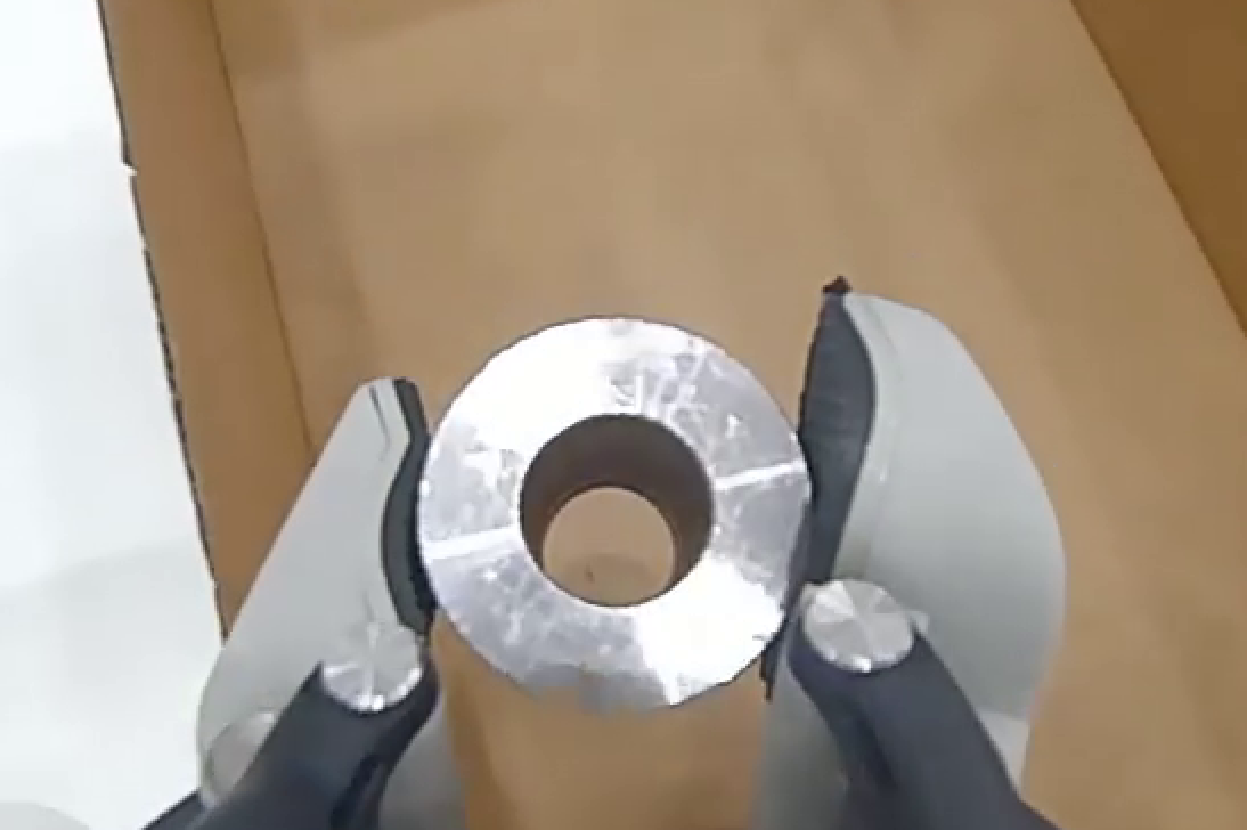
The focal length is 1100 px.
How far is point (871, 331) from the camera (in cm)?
11.4
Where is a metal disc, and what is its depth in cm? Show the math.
Pixel: (612, 402)
Opposite edges: (574, 692), (648, 321)
Size in the image = √((648 − 574)² + (692 − 321)²) = 378 px
Physical size ≈ 3.8 cm
Distance = focal length × physical size / size in the image = 1100 × 3.8 / 378 = 11.1 cm
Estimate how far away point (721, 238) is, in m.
0.244
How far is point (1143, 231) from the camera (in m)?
0.240
